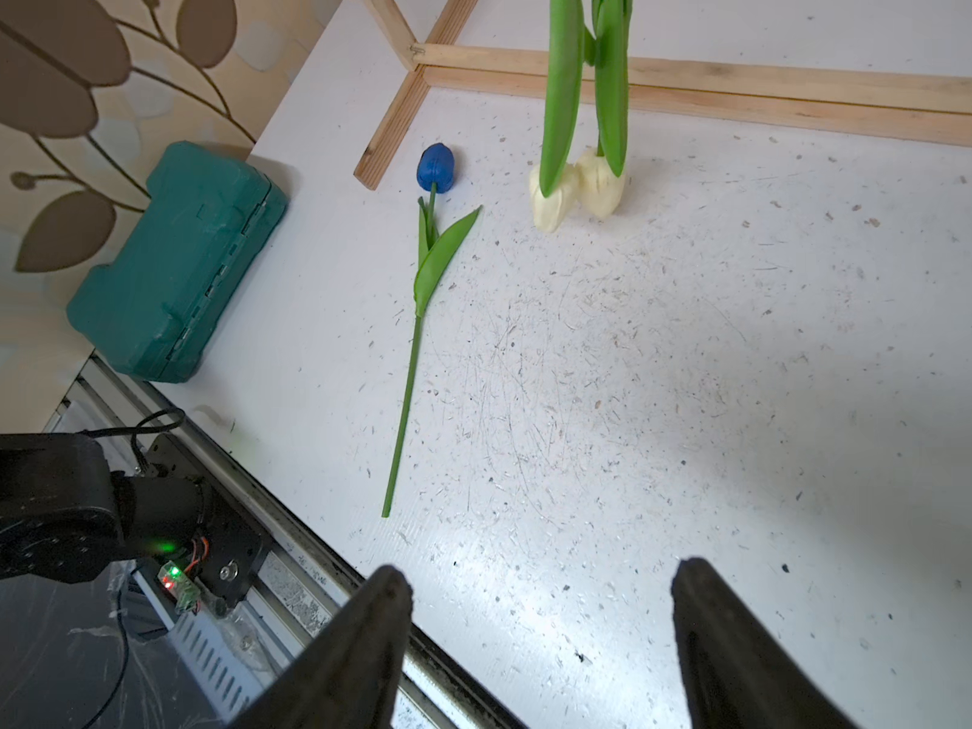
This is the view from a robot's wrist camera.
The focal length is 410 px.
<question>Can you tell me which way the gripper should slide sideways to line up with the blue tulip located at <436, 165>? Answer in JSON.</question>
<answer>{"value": "left"}</answer>
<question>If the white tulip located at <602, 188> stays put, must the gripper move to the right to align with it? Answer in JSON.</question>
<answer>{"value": true}</answer>
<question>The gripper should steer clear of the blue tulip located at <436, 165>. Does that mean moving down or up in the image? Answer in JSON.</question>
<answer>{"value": "down"}</answer>
